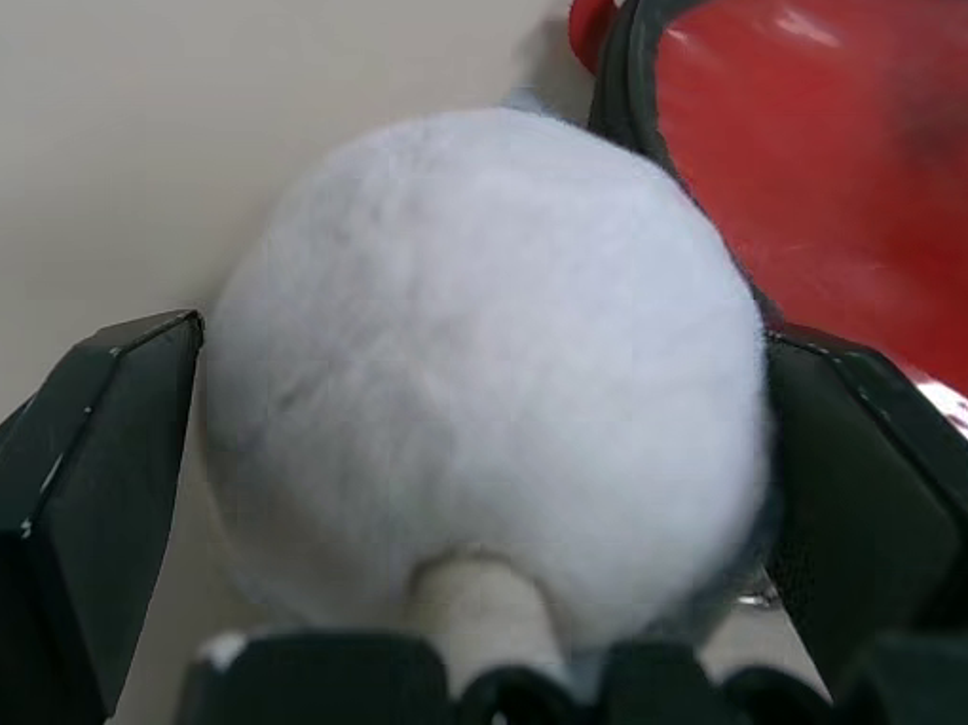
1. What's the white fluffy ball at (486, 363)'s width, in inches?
2.5 in
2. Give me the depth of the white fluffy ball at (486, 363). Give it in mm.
71 mm
